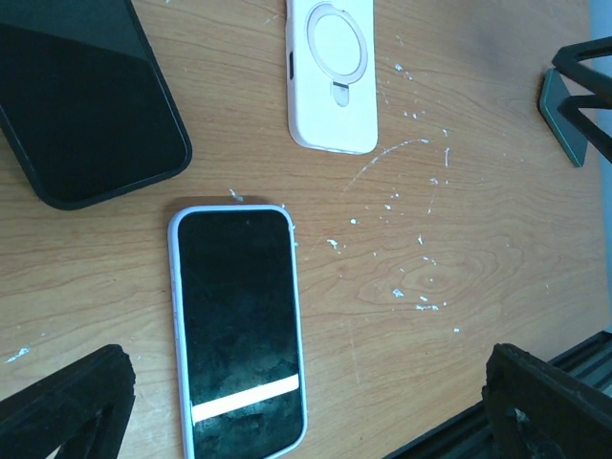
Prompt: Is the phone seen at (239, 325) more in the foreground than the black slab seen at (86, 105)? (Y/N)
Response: N

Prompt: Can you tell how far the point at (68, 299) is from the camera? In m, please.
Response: 0.18 m

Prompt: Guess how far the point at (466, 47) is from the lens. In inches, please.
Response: 15 in

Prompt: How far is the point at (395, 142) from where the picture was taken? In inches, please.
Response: 12 in

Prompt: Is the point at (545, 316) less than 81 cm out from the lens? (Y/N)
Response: Y

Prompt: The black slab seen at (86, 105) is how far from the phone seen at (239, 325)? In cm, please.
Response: 14 cm

